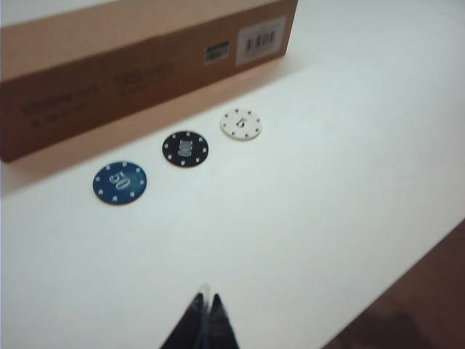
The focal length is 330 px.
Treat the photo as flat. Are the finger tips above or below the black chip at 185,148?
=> below
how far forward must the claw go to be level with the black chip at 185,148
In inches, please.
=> 8 in
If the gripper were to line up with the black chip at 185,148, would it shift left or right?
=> left
